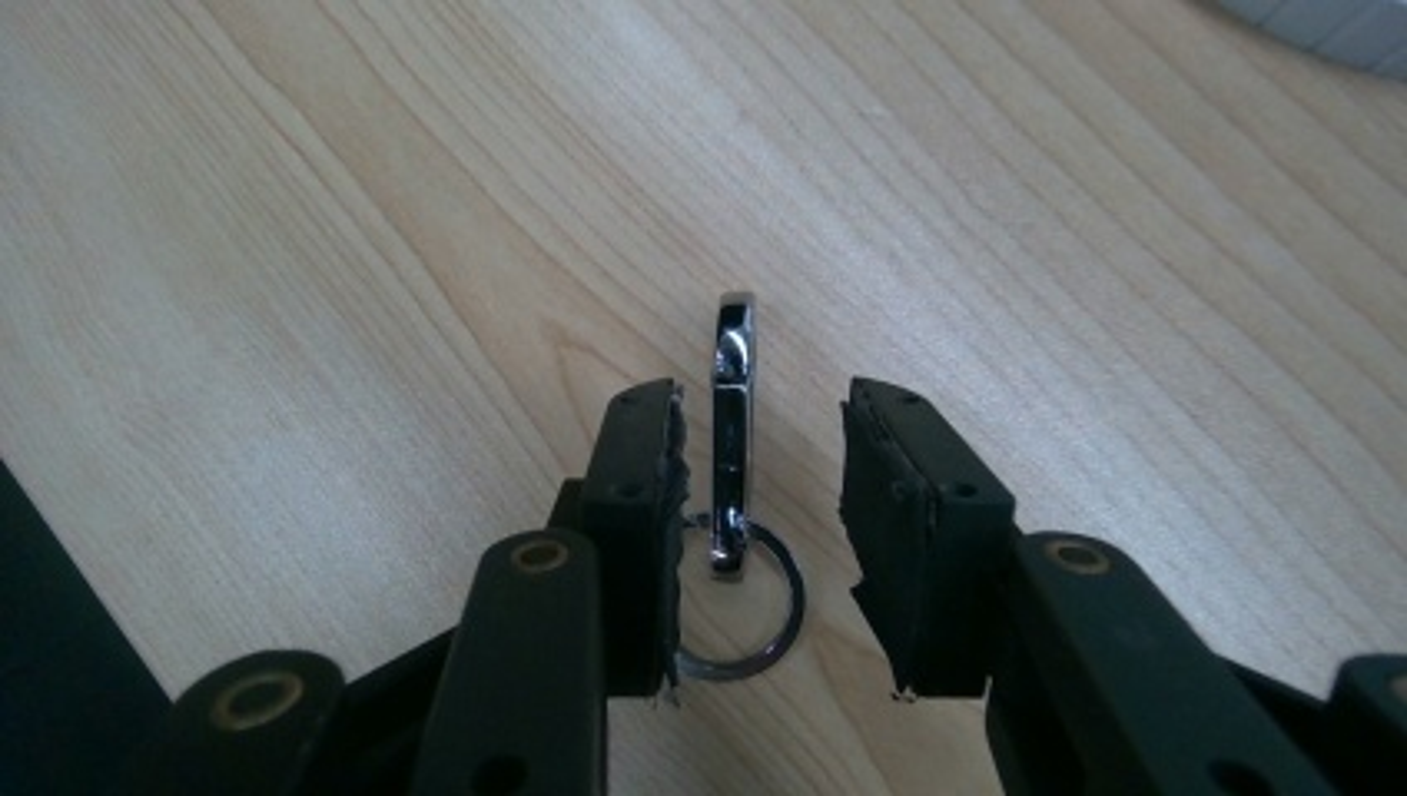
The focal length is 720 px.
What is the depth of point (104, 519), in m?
0.140
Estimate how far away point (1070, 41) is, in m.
0.137
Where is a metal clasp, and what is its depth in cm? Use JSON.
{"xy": [735, 436], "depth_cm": 10.3}
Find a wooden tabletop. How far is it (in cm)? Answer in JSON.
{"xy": [333, 250], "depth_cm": 14.3}
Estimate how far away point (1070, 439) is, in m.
0.129
